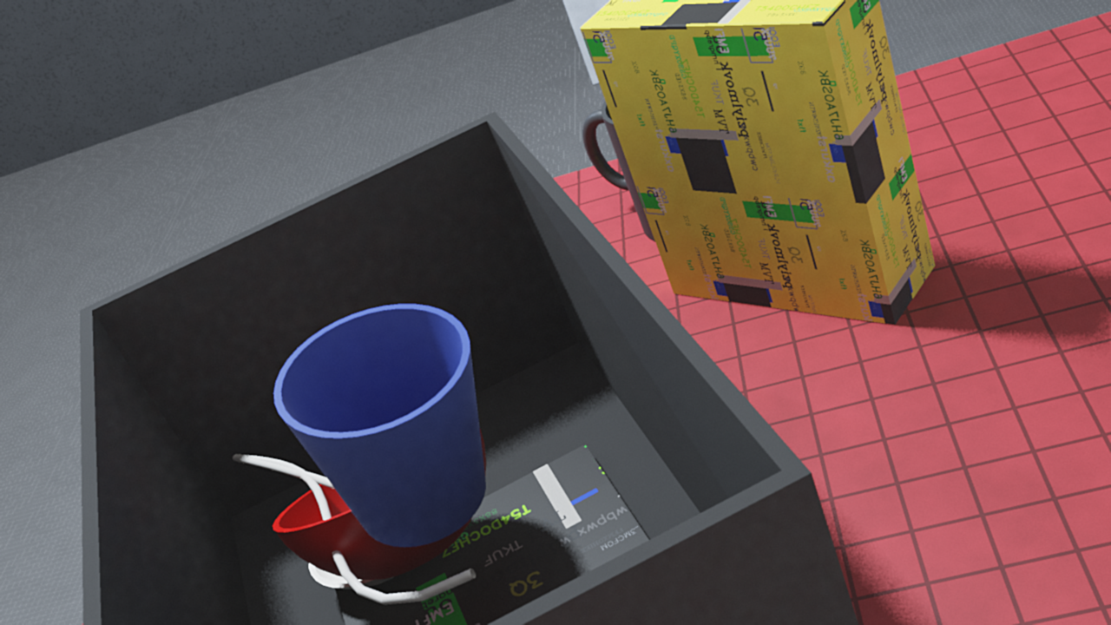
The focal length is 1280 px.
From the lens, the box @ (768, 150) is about 70.7 centimetres away.
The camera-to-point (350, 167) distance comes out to 286.9 centimetres.
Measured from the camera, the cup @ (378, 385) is 58.0 centimetres away.
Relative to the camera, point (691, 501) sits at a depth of 67.4 centimetres.
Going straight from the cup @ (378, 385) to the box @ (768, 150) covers 26.6 centimetres.
